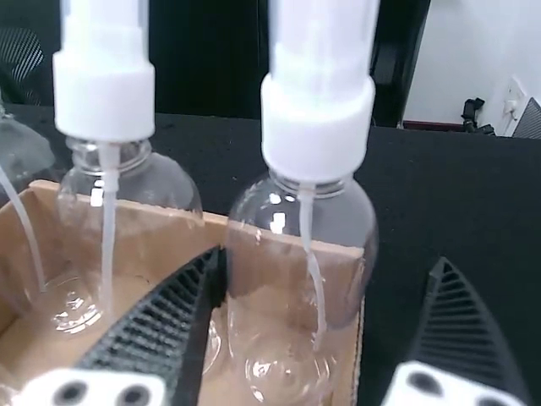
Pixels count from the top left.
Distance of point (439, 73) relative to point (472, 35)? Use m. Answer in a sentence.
distance from point (472, 35) to point (439, 73) is roughly 0.15 m

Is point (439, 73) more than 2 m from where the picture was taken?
no

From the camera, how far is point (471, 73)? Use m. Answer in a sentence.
The camera sees point (471, 73) at a depth of 1.37 m.

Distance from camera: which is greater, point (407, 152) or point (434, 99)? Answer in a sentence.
Between point (434, 99) and point (407, 152), the one that lies farther from the camera is point (434, 99).

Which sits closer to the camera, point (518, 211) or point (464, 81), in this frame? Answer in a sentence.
Point (518, 211) and point (464, 81) differ in depth, and the closer of them is point (518, 211).

